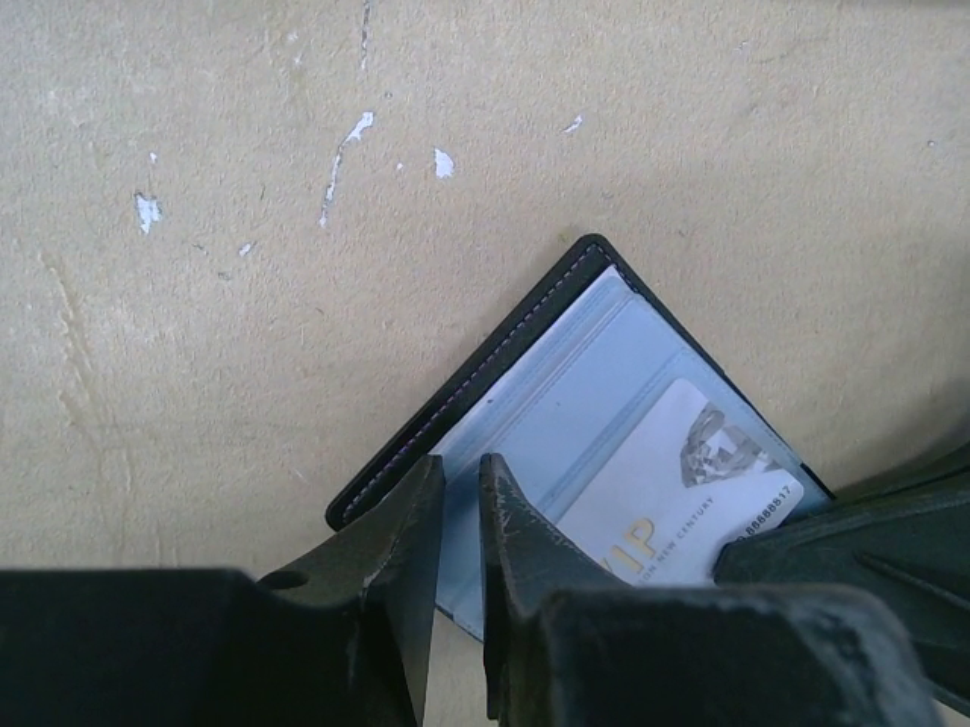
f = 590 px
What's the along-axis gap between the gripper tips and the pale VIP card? For the fingertips to be even with the pale VIP card, the arm must advance 0.005 m.
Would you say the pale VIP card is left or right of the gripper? The lateral correction needed for the pale VIP card is to the right.
